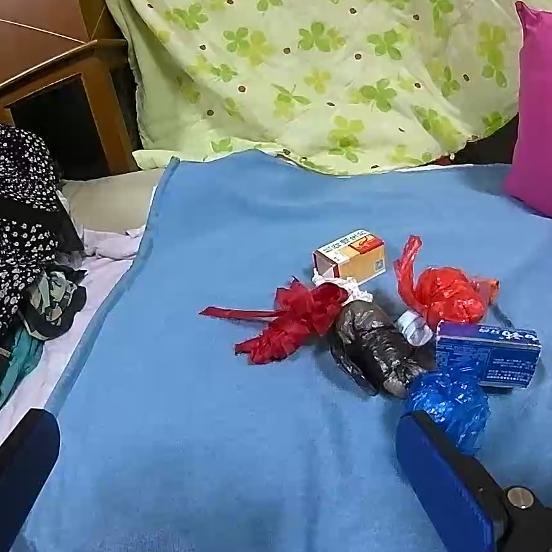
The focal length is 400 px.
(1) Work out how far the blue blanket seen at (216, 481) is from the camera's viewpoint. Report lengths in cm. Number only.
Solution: 31.1
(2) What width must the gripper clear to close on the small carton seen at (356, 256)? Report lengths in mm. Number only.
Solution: 62
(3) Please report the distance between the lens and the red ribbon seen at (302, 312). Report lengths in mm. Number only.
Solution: 390
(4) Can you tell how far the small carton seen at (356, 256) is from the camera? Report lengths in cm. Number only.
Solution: 46.0
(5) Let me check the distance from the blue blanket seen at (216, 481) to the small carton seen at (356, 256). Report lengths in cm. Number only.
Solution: 30.3
